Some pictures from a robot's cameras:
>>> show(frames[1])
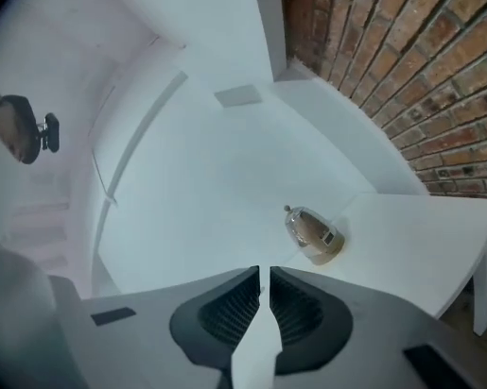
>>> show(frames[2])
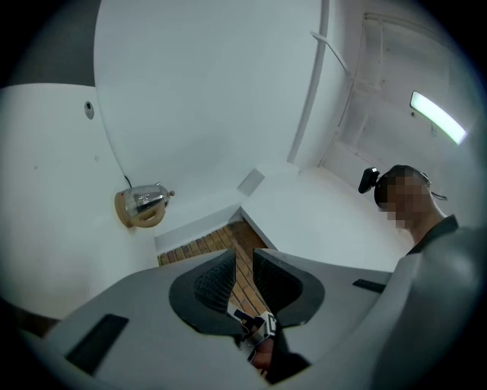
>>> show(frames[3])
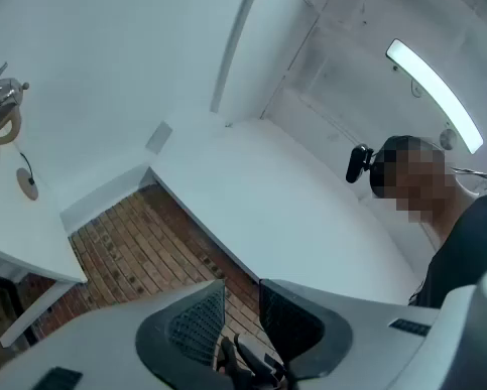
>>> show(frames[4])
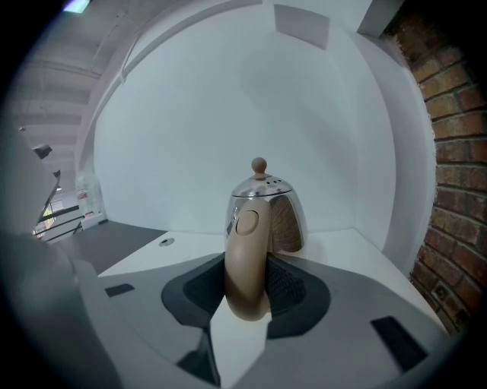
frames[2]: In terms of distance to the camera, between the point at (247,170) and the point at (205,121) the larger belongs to the point at (247,170).
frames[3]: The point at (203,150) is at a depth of 1.226 metres.
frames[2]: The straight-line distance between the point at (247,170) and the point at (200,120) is 0.529 metres.
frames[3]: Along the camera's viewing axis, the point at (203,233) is 0.981 metres out.
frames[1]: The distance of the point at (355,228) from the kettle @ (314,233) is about 0.168 metres.
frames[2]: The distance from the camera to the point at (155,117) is 0.374 metres.
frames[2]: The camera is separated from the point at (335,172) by 1.598 metres.
